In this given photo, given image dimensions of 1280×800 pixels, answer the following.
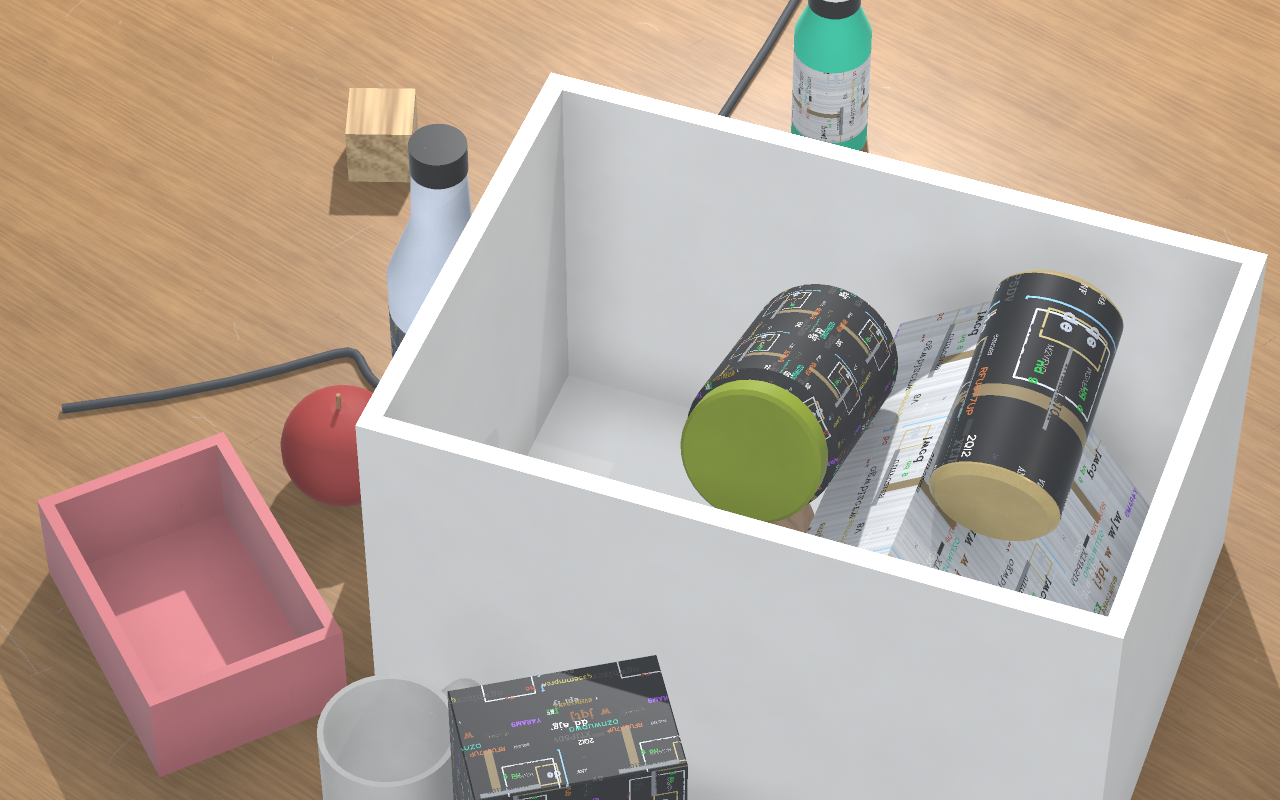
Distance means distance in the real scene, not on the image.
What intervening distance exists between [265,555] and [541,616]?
0.666 feet

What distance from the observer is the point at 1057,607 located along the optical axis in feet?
6.451

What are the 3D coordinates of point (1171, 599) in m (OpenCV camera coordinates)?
(0.262, 0.098, 2.106)

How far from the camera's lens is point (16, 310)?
7.863ft

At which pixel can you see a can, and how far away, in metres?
(1026,405), 2.059 metres

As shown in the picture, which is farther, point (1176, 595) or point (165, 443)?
point (165, 443)

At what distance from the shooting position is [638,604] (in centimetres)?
206.4

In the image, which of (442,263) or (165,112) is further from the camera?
(165,112)

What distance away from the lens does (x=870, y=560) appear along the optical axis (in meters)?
1.986

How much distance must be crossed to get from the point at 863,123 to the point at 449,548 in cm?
49.8

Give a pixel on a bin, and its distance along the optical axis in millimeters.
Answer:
(193, 603), 2250 millimeters

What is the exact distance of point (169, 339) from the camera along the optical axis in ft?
7.814

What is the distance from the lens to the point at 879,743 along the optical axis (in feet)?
6.808

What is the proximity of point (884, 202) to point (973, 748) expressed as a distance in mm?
296

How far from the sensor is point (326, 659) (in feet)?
7.136

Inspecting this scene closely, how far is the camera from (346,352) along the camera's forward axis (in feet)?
7.770

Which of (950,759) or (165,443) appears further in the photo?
(165,443)

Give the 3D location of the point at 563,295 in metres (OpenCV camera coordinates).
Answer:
(-0.041, -0.056, 2.305)

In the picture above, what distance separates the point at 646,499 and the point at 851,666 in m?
0.130
